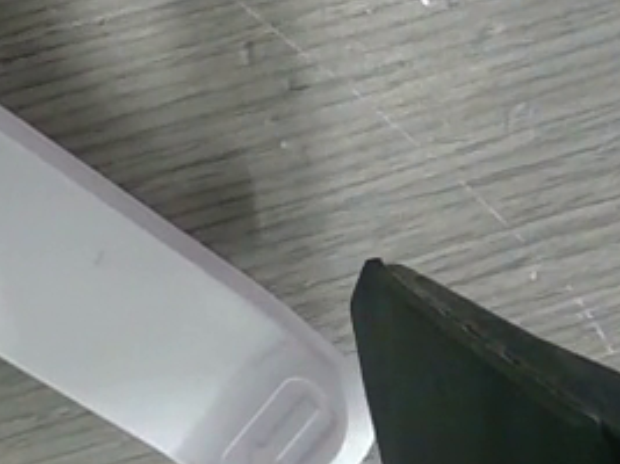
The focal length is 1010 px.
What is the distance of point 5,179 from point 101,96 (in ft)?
0.089

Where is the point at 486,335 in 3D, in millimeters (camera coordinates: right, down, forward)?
(18, 11, 117)

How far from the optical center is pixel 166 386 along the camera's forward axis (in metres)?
0.159

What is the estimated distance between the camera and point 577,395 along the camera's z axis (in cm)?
9.9

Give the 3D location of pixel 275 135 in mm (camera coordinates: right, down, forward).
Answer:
(-6, -16, 172)

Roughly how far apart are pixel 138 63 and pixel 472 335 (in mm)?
72

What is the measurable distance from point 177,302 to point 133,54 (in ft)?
0.131

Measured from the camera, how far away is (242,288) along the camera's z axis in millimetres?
164

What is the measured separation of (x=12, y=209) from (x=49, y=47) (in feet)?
0.095

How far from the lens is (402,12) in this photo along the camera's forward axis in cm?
17.2

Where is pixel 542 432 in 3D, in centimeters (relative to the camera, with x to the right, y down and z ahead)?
(2.0, 1.8, 9.7)

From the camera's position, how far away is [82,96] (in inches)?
6.18

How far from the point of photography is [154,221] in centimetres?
15.7

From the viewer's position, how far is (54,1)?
5.89 inches

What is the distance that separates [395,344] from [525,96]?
68 millimetres

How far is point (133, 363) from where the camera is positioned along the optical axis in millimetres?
155

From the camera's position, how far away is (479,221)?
193 mm
